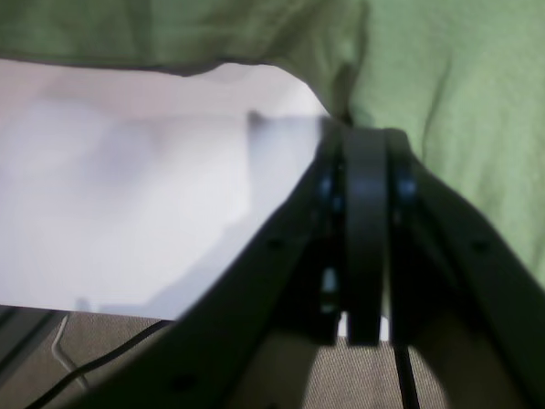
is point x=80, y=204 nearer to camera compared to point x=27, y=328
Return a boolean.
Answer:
true
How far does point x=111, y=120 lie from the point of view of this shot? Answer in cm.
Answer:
17.4 cm
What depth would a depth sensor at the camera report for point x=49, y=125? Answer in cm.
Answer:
17.7 cm
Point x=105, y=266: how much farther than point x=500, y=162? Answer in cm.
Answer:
3.8 cm
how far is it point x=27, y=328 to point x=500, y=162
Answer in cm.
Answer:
28.2 cm
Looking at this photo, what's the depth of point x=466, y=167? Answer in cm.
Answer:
15.9 cm
